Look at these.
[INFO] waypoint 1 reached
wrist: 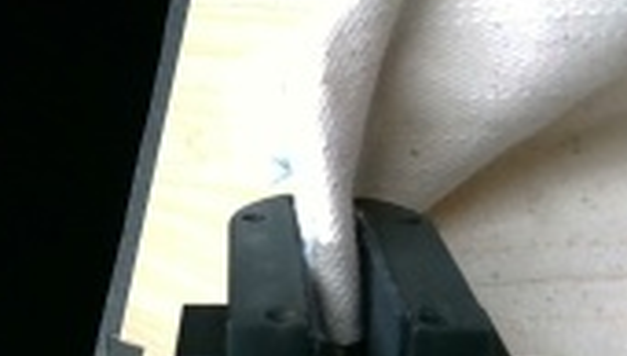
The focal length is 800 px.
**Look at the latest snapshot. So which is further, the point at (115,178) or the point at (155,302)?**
The point at (115,178).

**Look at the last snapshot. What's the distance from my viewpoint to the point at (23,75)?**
1069 mm.

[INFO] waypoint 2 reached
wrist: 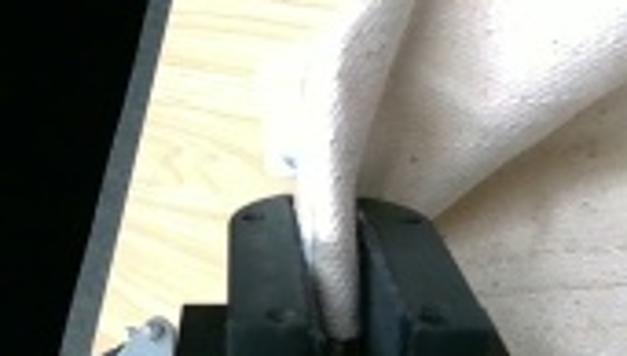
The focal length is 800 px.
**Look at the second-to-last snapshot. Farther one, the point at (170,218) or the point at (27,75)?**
The point at (27,75).

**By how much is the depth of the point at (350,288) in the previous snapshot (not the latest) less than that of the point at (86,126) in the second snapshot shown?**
1045 mm.

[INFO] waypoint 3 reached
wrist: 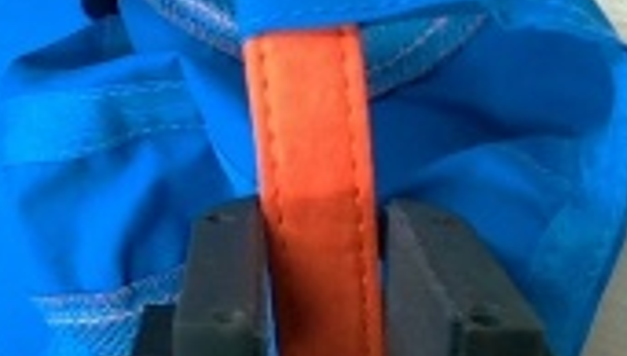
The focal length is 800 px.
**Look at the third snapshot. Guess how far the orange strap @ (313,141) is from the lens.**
108 mm.

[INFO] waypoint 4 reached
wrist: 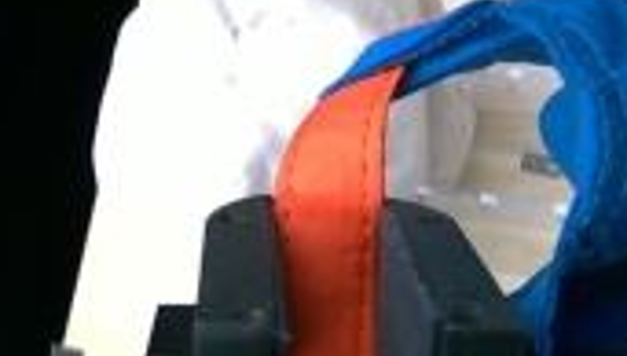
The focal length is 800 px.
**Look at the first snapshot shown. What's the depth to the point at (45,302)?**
1161 mm.

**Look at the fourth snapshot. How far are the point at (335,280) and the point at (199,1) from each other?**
251 mm.

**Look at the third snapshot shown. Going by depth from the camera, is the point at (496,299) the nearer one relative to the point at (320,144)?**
Yes.

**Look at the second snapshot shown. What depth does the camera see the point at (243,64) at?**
537 mm.

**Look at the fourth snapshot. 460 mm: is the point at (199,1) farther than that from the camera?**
No.

